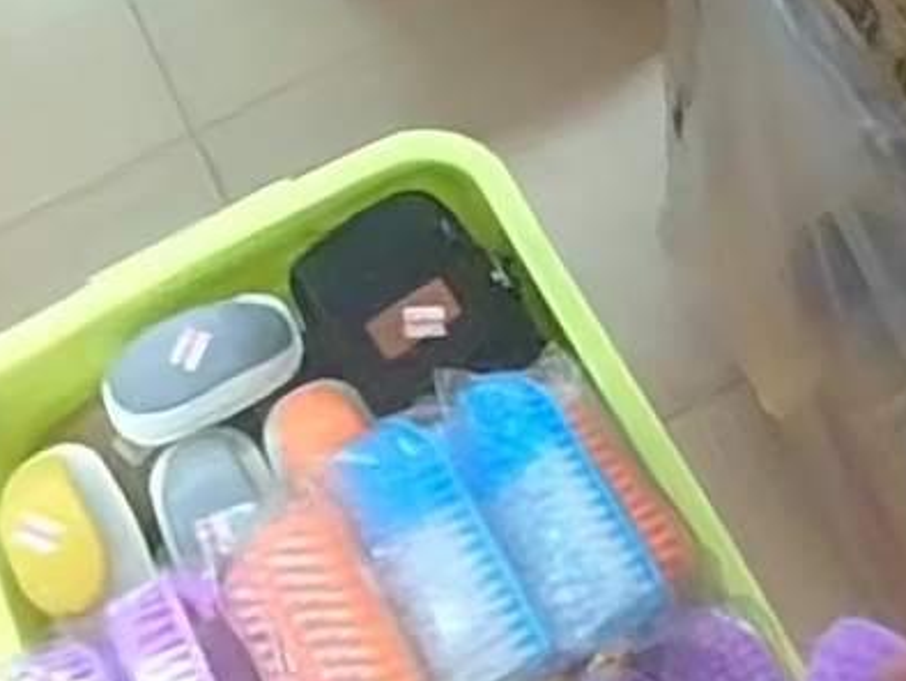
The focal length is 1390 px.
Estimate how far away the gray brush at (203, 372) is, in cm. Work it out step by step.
Edges: (103, 405), (300, 326)
Actual size parallel to the image plane ≈ 12.1 cm
Size in pixels = √((300 − 103)² + (405 − 326)²) = 212 px
Distance from the camera = focal length × actual size / size in pixels = 1390 × 12.1 / 212 = 79.3 cm
